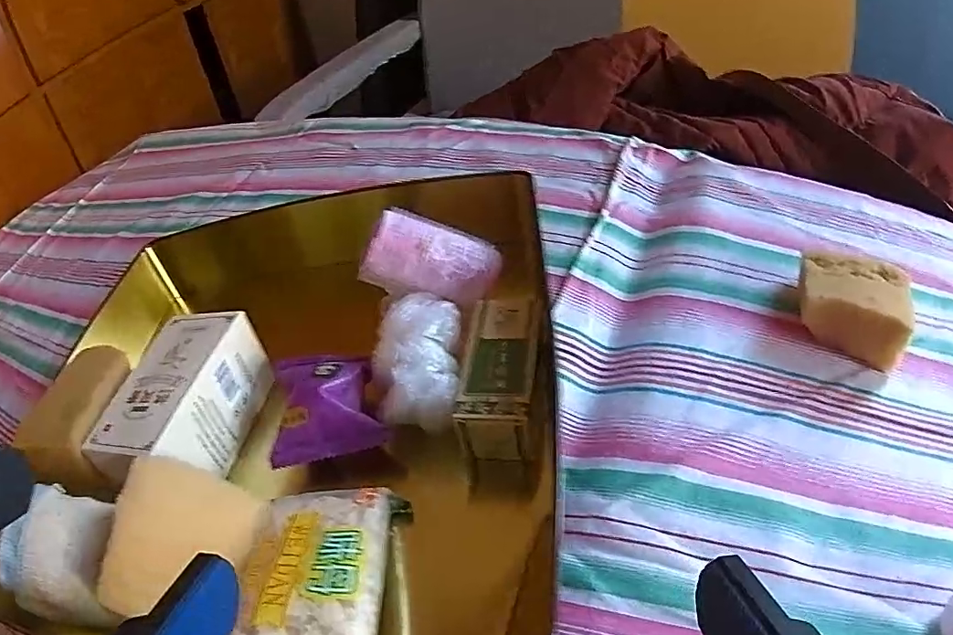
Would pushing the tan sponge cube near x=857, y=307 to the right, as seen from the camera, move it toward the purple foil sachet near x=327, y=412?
no
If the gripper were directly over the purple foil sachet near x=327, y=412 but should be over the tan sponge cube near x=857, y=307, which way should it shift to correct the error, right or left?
right
